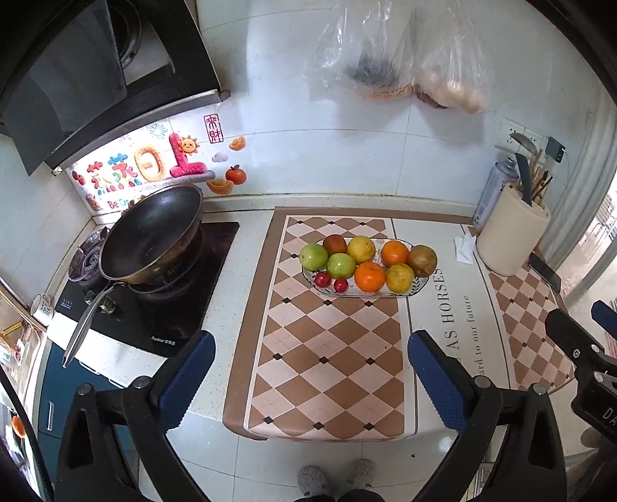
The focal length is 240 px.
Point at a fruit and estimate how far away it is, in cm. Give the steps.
Position in the image: (368, 265)
Edges: (357, 267), (382, 286)
Size in pixels = √((382 − 357)² + (286 − 267)²) = 31 px
Physical size ≈ 6.3 cm
Depth = focal length × physical size ÷ size in pixels = 240 × 6.3 ÷ 31 = 48.8 cm
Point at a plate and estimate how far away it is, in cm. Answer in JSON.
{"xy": [418, 288], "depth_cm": 45.0}
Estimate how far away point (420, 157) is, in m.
0.517
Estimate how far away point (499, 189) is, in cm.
45.2
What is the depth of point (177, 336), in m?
0.428
